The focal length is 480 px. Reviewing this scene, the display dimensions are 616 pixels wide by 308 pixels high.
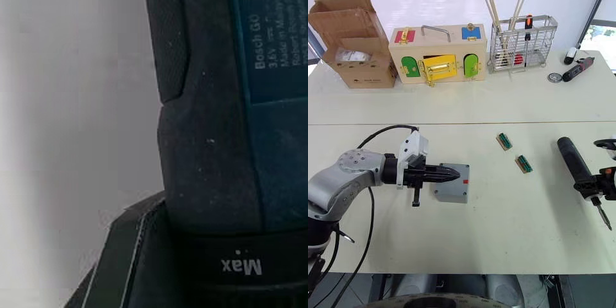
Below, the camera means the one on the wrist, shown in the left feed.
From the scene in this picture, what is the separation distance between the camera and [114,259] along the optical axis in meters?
0.08

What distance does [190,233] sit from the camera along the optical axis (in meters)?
0.08

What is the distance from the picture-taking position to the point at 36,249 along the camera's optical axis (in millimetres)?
156

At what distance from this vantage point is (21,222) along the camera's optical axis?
156mm

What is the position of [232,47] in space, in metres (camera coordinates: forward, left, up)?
(0.073, -0.012, 0.016)

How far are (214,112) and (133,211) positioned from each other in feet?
0.08

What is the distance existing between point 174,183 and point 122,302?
2.3cm

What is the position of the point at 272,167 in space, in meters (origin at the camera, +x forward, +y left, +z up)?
(0.073, -0.018, -0.002)

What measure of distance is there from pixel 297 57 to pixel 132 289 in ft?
0.14

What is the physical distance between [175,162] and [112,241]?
1.6 centimetres

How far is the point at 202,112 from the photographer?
7.7 cm

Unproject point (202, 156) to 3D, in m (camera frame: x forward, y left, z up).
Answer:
(0.078, -0.008, 0.000)

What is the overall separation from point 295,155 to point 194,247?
0.02 m

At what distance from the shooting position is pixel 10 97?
0.15 m

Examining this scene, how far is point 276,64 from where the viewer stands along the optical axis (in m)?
0.07

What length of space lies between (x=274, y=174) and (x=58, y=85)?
0.09 m

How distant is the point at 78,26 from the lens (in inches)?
5.32

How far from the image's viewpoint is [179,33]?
7.8cm
